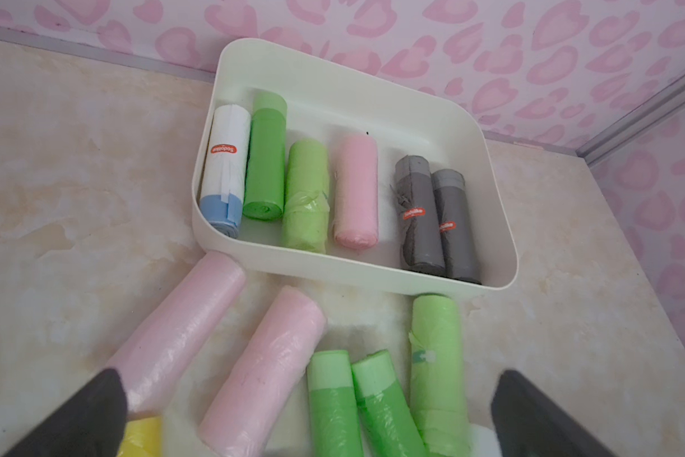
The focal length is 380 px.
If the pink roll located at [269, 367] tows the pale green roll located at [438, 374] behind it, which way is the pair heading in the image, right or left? left
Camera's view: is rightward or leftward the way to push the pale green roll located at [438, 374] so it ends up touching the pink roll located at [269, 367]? leftward
